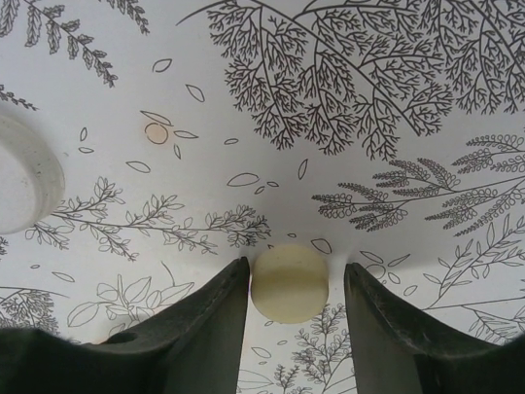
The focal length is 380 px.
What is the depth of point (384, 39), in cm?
11.1
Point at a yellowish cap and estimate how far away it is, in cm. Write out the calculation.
Pixel: (290, 285)
Opposite edges: (289, 244), (289, 323)
Size in the image = 323 - 244 = 79 px
Physical size ≈ 3.1 cm
Distance from the camera = focal length · physical size / size in the image = 380 · 3.1 / 79 = 14.9 cm
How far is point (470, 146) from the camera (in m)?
0.126
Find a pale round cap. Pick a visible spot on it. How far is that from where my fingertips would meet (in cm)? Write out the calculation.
Where the fingertips would meet: pixel (295, 269), depth ≈ 14.9 cm
Pale round cap: pixel (12, 178), depth ≈ 12.1 cm
Ahead = object depth - fingertip depth = 12.1 - 14.9 = -2.8 cm
Right of the fingertips ≈ -9.0 cm
Down from the fingertips ≈ -3.2 cm
Distance = √(ahead² + right² + down²) = √((-2.8)² + (-9.0)² + (-3.2)²) = 10.0 cm
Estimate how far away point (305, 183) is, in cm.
13.3
